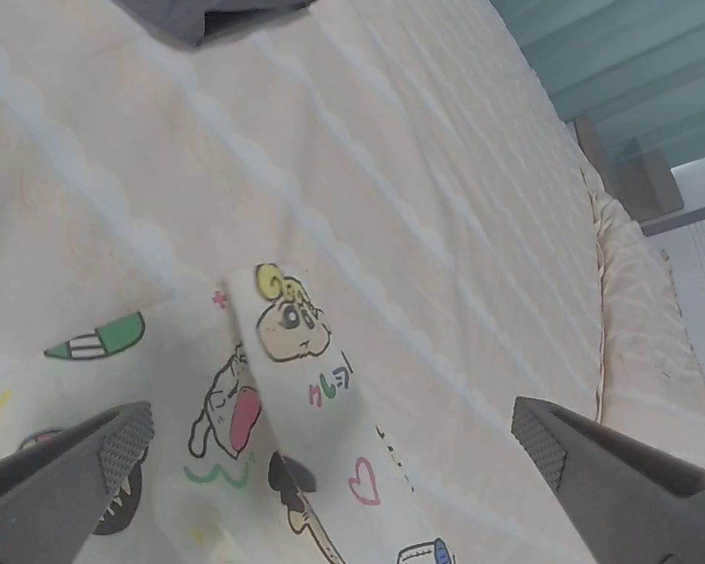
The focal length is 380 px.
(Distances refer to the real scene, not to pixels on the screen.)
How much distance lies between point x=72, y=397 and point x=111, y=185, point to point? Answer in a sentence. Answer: I'd say 8.6 cm.
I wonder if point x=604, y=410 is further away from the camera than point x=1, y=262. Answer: yes
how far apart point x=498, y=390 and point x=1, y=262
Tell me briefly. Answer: Approximately 36.0 cm.
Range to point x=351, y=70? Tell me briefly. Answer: Around 27.4 cm.
